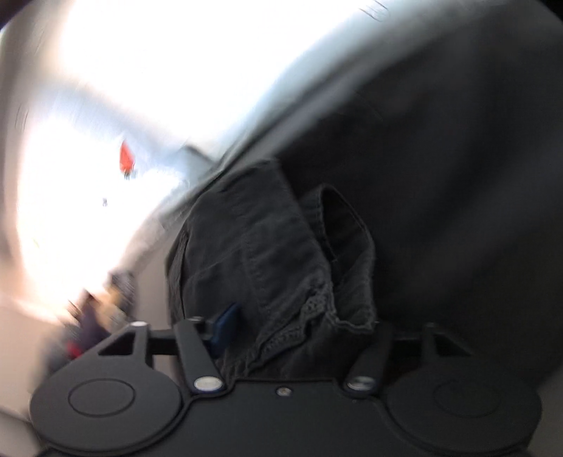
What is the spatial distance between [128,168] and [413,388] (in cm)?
47.6

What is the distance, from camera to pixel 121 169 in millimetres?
372

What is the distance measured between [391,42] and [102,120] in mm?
440

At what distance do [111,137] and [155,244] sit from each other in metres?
0.297

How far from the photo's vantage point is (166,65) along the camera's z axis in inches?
10.17

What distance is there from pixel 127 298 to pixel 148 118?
508 mm

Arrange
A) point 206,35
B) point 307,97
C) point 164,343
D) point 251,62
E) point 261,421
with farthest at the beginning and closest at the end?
1. point 307,97
2. point 251,62
3. point 206,35
4. point 164,343
5. point 261,421

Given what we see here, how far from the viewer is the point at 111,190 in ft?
1.318

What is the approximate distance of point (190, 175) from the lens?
16.62 inches

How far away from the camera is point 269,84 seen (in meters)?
0.317

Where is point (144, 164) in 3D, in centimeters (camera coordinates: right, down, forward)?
(-24.1, -13.7, 37.7)

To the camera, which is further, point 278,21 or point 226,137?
point 226,137

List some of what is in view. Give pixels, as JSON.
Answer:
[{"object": "trousers", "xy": [281, 266]}]

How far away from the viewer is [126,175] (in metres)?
0.385

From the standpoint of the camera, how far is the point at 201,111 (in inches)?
13.00

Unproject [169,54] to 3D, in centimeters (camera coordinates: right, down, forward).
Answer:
(-15.4, -25.0, 24.7)

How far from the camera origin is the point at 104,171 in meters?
0.365

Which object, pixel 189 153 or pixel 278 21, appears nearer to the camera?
pixel 278 21
